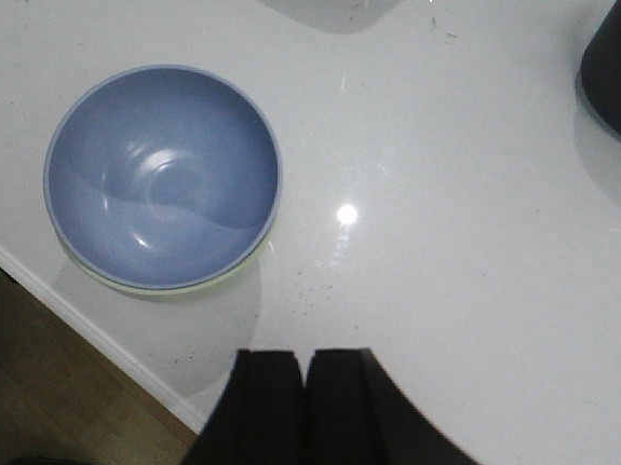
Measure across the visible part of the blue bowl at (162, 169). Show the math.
True size ≈ 13.4 cm
Edges: (44, 178), (280, 178)
Size in pixels = 280 − 44 = 236 px
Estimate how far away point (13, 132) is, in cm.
41.0
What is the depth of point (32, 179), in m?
0.39
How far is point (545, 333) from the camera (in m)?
0.36
